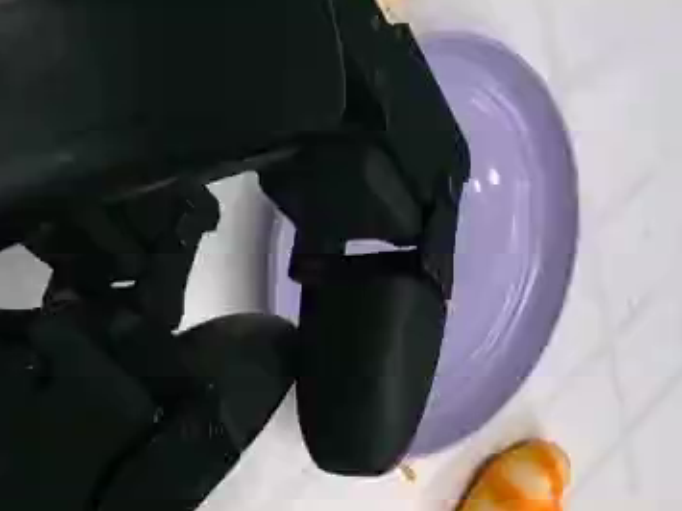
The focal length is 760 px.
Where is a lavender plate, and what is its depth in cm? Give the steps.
Pixel: (521, 198)
Edge pixels: (492, 415), (501, 45)
Size in pixels = √((501 - 492)² + (415 - 45)²) = 370 px
Physical size ≈ 18.7 cm
Distance from the camera = focal length × physical size / size in pixels = 760 × 18.7 / 370 = 38.4 cm
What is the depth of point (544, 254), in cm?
41.6
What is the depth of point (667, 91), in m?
0.489
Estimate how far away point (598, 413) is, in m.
0.520
